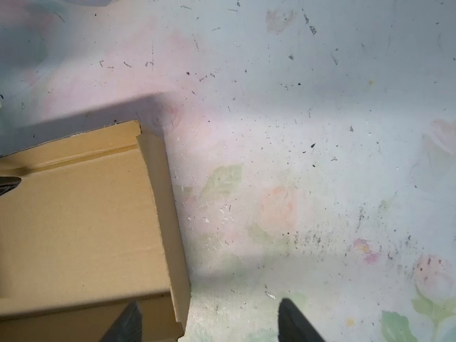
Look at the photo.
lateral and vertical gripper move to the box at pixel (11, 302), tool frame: 0.238 meters to the left; 0.173 meters down.
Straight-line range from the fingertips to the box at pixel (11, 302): 0.321 meters.
